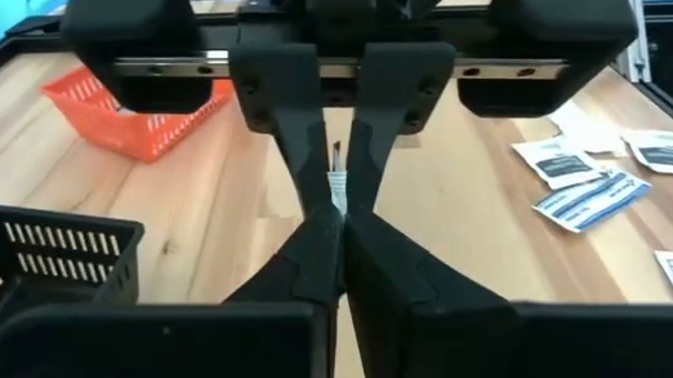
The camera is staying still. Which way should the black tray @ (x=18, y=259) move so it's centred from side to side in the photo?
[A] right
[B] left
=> [A]
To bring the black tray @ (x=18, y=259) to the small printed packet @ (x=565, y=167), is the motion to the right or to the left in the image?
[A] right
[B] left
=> [A]
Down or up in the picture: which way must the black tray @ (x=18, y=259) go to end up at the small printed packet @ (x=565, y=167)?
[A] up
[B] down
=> [A]
